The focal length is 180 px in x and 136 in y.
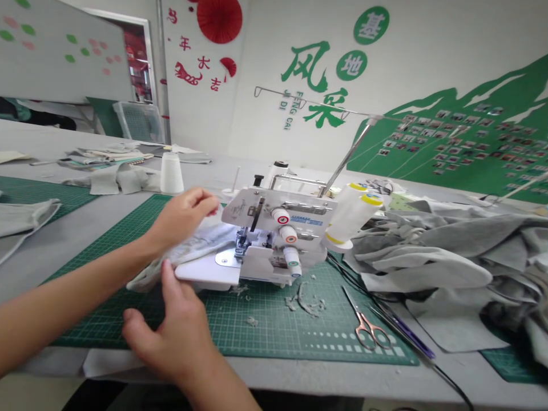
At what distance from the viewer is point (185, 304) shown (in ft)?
0.67

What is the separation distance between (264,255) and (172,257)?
5.69 inches

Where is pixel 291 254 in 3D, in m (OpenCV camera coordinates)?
(0.025, 0.099, 0.278)

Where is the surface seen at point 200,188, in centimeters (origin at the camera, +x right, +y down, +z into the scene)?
(-10.9, -3.3, 25.0)

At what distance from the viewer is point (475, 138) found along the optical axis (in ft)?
10.55

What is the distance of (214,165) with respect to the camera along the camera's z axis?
342.6 cm

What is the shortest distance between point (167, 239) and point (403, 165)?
14.509ft

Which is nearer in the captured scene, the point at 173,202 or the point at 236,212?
the point at 173,202

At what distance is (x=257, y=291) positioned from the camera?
335 mm

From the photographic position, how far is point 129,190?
53.6cm

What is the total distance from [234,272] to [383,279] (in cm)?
34.5

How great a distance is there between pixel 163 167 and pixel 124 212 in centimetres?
20.5

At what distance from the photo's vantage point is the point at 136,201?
50.1 cm

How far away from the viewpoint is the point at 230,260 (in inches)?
10.56

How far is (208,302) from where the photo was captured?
0.961ft

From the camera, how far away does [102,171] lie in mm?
522

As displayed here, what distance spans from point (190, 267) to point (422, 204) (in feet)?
2.22

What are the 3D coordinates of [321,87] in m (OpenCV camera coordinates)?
(0.602, -2.015, 2.360)

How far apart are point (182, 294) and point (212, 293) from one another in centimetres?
11.3
